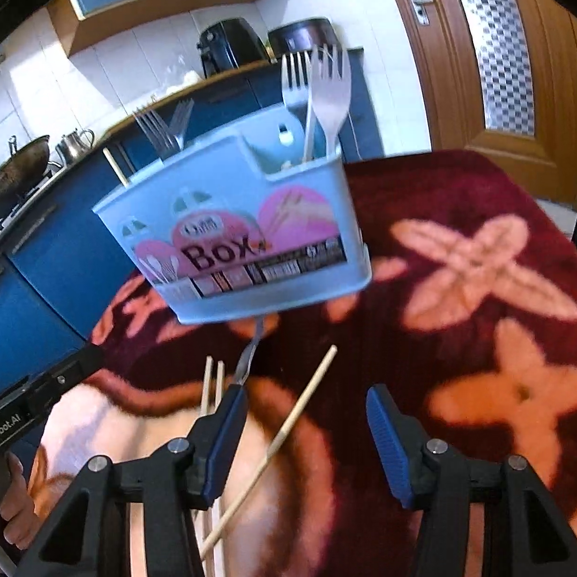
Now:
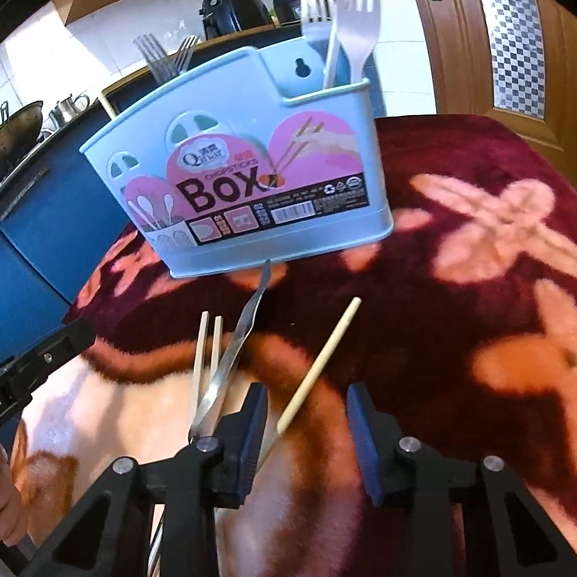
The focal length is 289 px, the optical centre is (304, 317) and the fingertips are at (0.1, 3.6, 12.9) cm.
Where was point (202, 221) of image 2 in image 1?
[204, 278]
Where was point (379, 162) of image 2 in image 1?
[354, 223]
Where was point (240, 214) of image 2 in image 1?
[236, 273]
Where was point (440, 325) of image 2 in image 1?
[404, 369]
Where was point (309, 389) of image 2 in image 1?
[294, 423]
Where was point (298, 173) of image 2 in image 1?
[283, 239]
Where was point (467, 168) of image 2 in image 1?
[445, 210]
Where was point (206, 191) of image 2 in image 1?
[206, 255]
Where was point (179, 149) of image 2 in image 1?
[181, 221]
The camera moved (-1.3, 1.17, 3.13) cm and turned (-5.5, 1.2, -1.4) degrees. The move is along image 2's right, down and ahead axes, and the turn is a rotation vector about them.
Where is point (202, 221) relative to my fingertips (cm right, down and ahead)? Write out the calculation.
Match in image 1: (204, 278)
Lens distortion: too large to triangulate
Depth by eye ≈ 17.7 cm
Right of the camera ≈ -6.8 cm
Down from the camera ≈ -6.5 cm
From the fingertips = (right, down, depth) − fingertips = (-6.8, -6.5, 17.7) − (0.1, 3.6, 12.9) = (-6.9, -10.1, 4.8) cm
Between the fingers? no
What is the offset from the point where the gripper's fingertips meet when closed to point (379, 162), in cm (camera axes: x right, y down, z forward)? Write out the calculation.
Match in image 1: (354, 223)
Lens distortion: too large to triangulate
Depth by eye ≈ 15.0 cm
Right of the camera ≈ 4.5 cm
Down from the camera ≈ -9.2 cm
From the fingertips = (right, down, depth) − fingertips = (4.5, -9.2, 15.0) − (0.1, 3.6, 12.9) = (4.4, -12.8, 2.1) cm
Between the fingers? no
